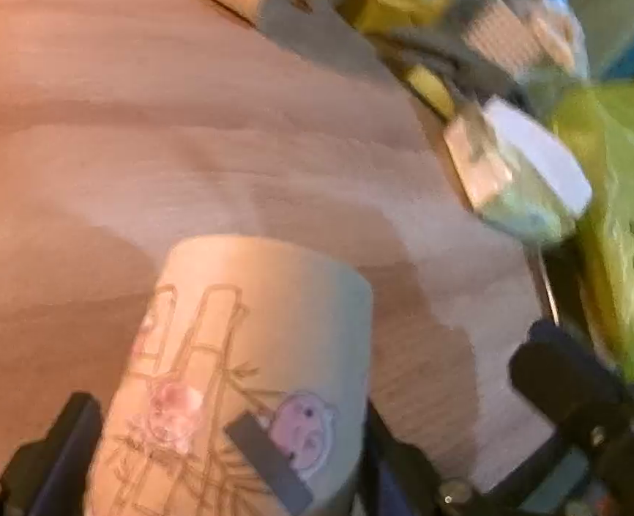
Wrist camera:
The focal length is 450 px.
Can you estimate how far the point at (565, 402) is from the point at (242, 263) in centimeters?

10.7 centimeters

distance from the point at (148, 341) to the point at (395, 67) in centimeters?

40.1 centimeters

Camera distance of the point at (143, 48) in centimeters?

24.4 centimeters

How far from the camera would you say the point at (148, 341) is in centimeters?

8.4 centimeters

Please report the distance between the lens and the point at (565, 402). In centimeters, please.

11.9 centimeters

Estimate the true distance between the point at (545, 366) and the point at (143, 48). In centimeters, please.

26.8 centimeters

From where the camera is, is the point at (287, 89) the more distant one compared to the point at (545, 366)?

Yes

